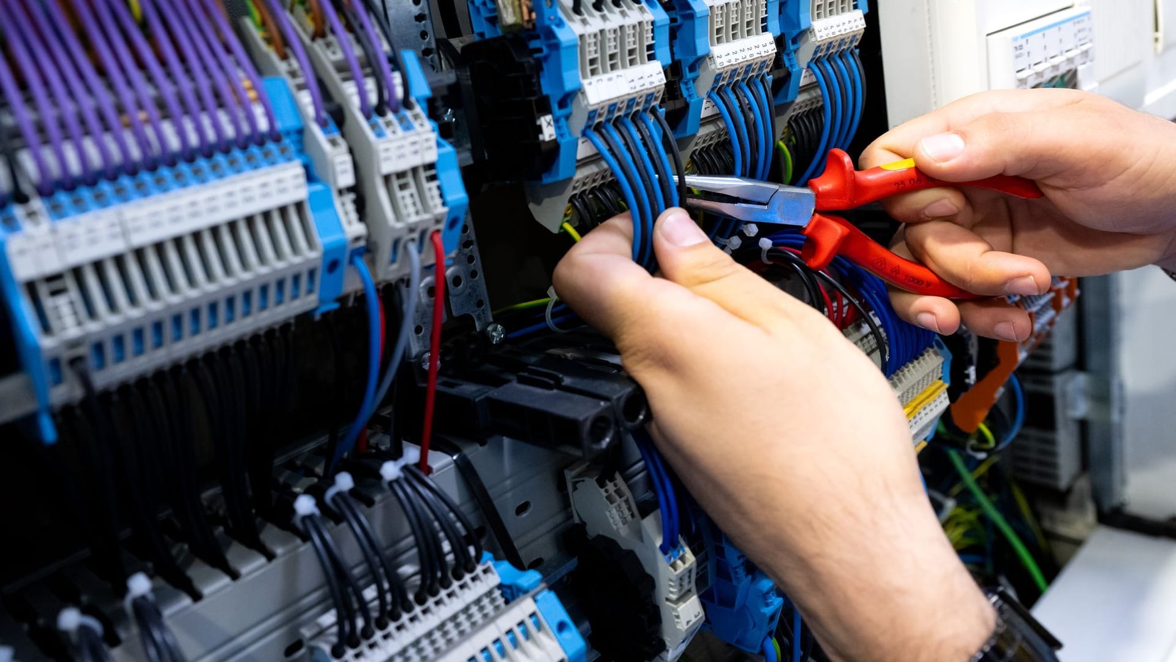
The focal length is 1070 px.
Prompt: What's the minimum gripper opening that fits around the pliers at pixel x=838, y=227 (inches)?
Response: 2.2 inches

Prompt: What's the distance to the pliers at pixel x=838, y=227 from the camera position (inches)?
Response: 21.3 inches

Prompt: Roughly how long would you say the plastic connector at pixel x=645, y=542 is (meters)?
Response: 0.097 meters

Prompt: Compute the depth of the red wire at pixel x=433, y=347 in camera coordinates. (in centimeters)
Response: 45.1 centimeters

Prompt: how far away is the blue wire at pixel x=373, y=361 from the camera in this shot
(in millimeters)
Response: 426 millimeters

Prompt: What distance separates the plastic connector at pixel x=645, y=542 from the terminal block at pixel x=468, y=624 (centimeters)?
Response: 10.0 centimeters

